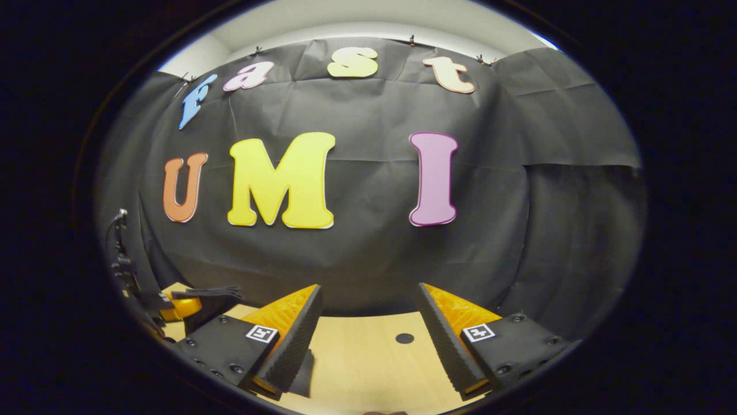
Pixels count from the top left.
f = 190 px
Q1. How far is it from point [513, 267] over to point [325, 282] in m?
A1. 0.869 m

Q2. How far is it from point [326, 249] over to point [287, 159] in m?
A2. 0.347 m

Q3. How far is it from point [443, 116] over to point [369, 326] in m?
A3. 0.886 m

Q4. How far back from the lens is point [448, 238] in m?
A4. 0.601 m

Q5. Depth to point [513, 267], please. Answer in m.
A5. 0.666 m

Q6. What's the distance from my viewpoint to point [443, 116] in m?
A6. 0.556 m

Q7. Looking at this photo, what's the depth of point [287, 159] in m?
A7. 0.526 m

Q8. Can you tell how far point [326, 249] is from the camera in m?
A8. 0.562 m

